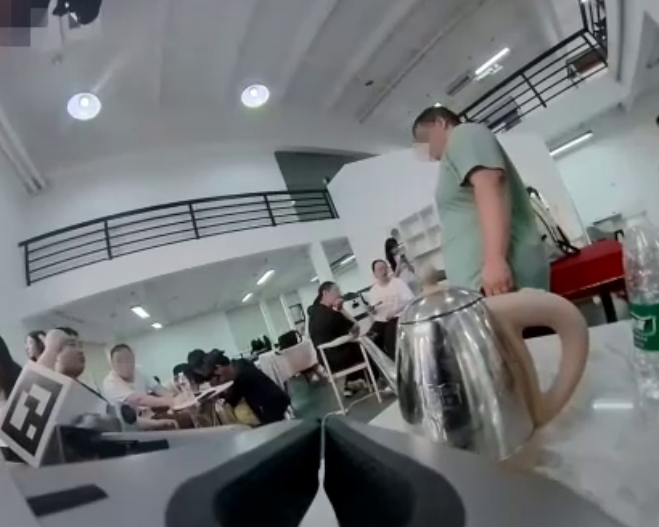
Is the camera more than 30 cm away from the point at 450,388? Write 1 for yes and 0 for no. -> 0
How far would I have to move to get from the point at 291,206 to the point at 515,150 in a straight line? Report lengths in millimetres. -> 3942 mm
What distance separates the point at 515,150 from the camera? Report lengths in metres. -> 2.599 m
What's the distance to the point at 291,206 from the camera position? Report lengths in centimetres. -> 500.1 cm
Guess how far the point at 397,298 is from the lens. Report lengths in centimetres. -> 252.5 cm
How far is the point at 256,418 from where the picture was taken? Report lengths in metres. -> 1.757 m
